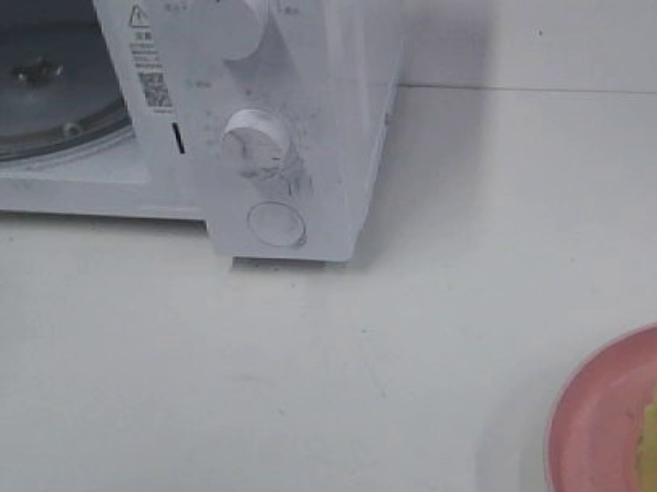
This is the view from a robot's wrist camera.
the round button @ x=275, y=225 grasp width	4 centimeters
true width of the power knob @ x=254, y=141	4 centimeters
